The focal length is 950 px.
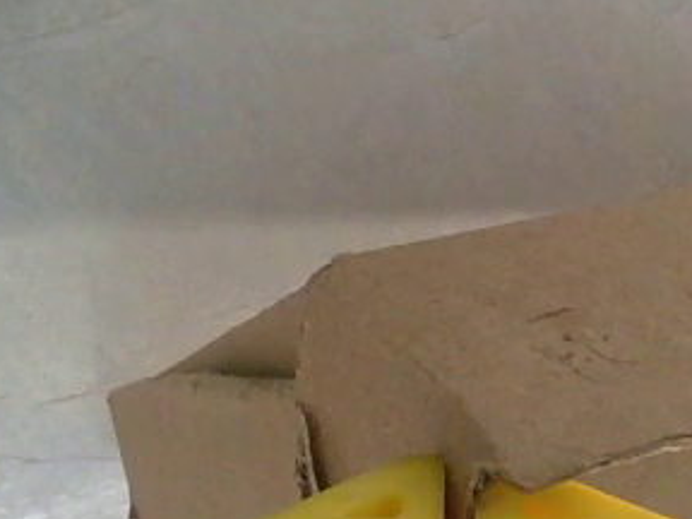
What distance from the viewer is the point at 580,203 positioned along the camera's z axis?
0.318 meters

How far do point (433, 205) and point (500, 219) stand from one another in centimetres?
2.6

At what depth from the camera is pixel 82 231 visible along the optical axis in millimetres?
260

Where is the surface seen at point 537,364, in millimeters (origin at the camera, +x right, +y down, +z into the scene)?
(20, 11, 97)

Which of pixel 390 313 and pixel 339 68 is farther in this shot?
pixel 339 68

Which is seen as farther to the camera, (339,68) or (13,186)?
(339,68)

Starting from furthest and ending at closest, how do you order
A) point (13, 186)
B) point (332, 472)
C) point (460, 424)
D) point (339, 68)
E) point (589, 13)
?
point (589, 13), point (339, 68), point (13, 186), point (332, 472), point (460, 424)

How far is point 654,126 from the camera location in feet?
1.049

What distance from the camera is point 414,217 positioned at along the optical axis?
0.295 meters

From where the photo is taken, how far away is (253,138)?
0.269 m

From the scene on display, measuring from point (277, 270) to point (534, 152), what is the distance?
9.2 centimetres

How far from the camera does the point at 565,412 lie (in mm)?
91

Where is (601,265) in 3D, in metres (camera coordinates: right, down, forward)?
(0.032, 0.001, 0.116)

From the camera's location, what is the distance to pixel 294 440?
125 millimetres

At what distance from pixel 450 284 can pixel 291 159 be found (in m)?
0.171

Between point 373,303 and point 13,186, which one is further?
point 13,186

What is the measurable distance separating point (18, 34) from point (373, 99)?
0.098m

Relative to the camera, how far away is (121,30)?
0.248m

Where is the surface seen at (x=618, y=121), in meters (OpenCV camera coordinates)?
(0.093, -0.047, 0.314)

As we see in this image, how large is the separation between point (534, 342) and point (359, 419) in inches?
0.86

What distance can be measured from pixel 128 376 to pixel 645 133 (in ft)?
0.610

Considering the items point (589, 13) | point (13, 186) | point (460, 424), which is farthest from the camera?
point (589, 13)

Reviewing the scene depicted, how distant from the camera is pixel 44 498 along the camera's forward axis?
0.278 metres
